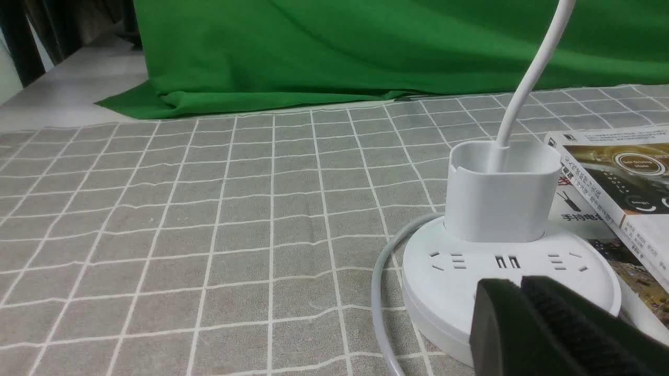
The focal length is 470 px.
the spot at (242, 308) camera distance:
32.6 cm
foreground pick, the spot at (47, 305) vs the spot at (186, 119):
the spot at (47, 305)
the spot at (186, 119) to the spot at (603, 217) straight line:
47.2 cm
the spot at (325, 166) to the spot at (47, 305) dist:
26.8 cm
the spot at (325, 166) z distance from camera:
48.8 cm
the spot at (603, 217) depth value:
36.4 cm
